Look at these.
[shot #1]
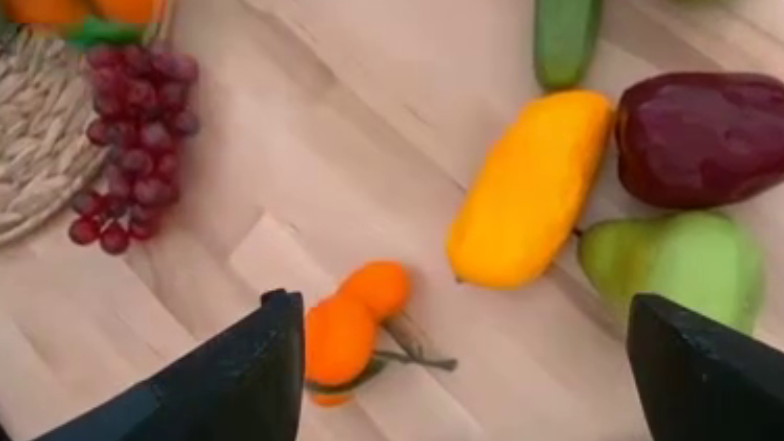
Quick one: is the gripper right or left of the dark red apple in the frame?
Left.
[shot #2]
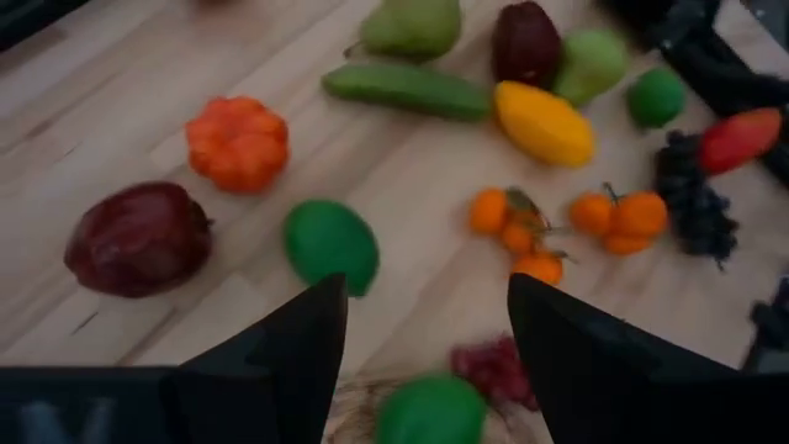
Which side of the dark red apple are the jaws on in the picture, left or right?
Right.
